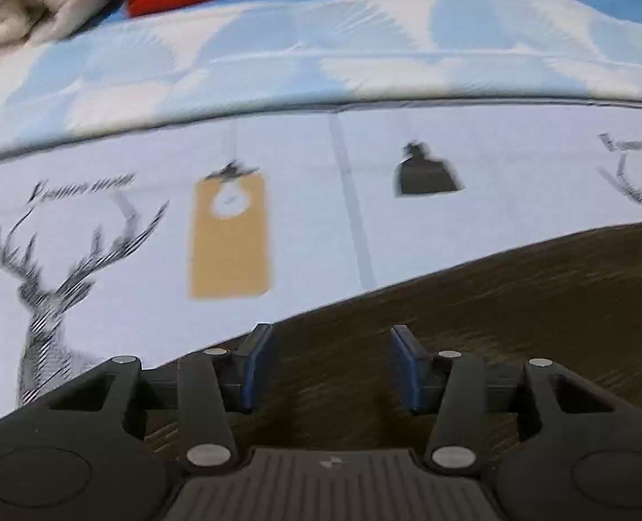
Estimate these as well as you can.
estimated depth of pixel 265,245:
31.9 centimetres
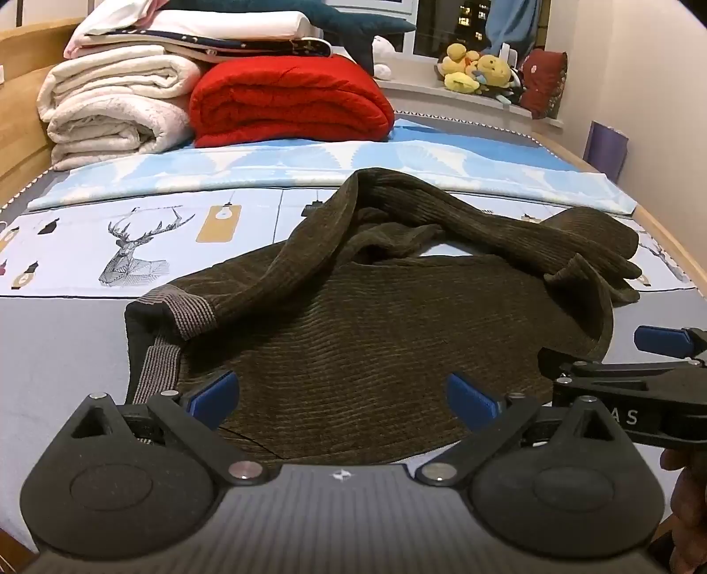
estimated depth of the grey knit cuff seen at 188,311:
27.2 centimetres
